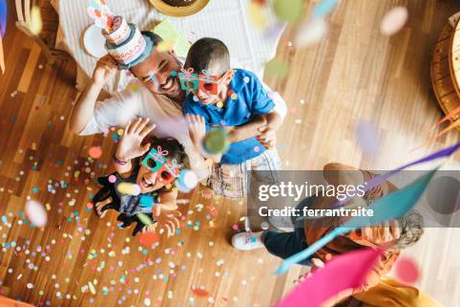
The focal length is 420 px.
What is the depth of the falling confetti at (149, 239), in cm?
244.1
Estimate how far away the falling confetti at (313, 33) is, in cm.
274.2
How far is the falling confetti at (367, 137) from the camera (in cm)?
267.2
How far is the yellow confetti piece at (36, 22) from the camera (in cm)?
218.0
